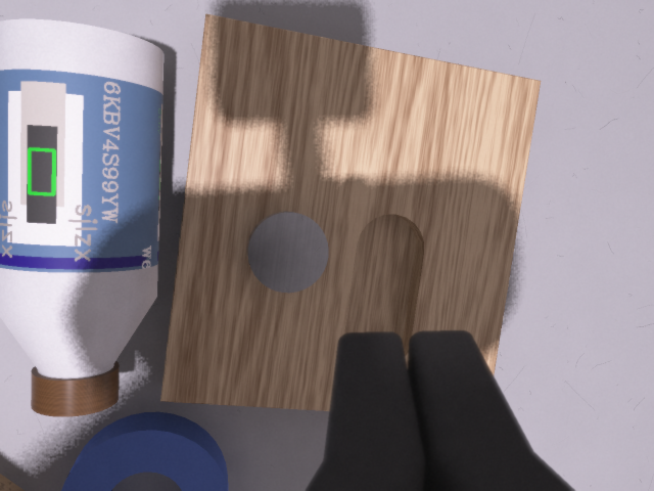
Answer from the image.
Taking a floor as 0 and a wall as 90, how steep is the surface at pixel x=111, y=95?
Approximately 30°
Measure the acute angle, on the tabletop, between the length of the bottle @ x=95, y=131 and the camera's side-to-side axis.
Approximately 87°
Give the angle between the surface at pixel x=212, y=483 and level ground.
Approximately 0°
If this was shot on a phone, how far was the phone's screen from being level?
Approximately 13°
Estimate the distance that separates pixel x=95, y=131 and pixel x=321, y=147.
Approximately 90 mm
